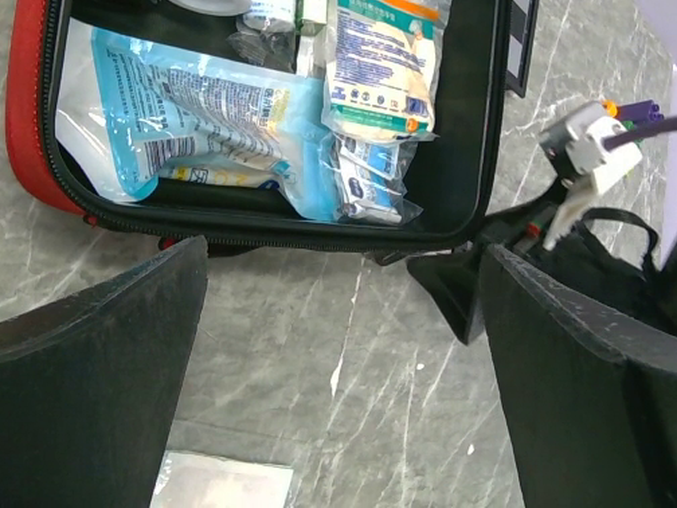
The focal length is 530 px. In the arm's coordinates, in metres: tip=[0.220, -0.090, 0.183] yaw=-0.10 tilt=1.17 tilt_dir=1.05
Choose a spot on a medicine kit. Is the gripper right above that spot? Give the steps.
Medicine kit: pixel (169, 117)
Spot straight below the gripper: (122, 246)
Gap right in the picture ≈ 0.002 m
Gap up in the picture ≈ 0.061 m
Picture right, in the arm's axes = (cos(yaw), sin(yaw)) = (cos(-0.10), sin(-0.10)) = (0.995, -0.100)
Picture up, in the arm's axes = (-sin(yaw), cos(yaw)) = (0.100, 0.995)
Move = gap right × picture right + gap up × picture up = 0.002 × (0.995, -0.100) + 0.061 × (0.100, 0.995) = (0.008, 0.060) m
Goal = tip + move = (0.220, -0.090) + (0.008, 0.060) = (0.228, -0.030) m
Length of the move = √(0.008² + 0.060²) = 0.061 m
Lined up (within 0.02 m)? 0.061 ≥ 0.02, so no
